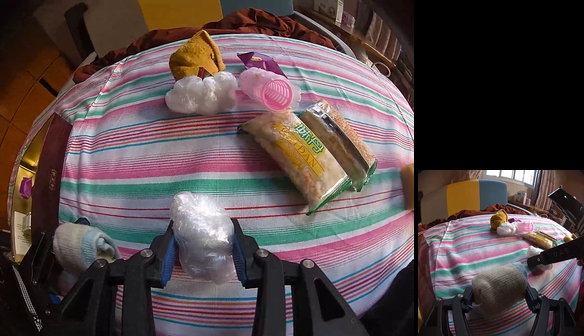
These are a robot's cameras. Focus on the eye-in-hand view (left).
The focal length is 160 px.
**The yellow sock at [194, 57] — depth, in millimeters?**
Roughly 139 millimeters from the viewpoint.

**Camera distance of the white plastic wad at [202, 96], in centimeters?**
Close to 13.4 centimeters.

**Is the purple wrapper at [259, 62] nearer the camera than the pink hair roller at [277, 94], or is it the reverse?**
The pink hair roller is closest.

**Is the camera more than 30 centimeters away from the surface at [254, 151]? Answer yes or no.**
no

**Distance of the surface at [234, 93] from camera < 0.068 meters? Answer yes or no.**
no

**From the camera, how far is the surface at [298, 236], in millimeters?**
Around 109 millimeters.

